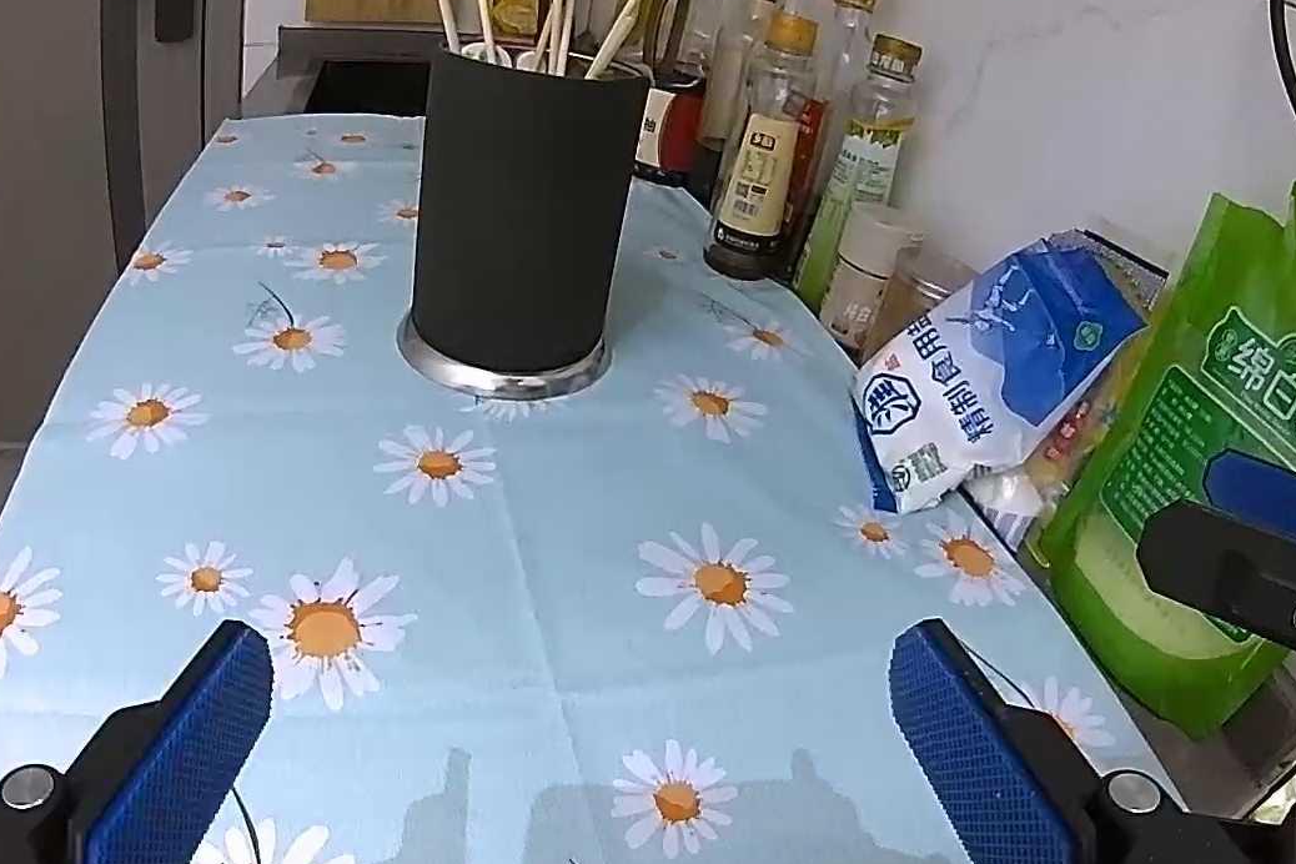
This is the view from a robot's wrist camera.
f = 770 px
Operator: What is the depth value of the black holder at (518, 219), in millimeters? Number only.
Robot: 350
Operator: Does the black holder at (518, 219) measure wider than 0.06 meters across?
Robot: Yes
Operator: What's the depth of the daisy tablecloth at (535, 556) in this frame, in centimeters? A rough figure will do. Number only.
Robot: 31
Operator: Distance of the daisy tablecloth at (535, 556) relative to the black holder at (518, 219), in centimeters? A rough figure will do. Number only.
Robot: 15
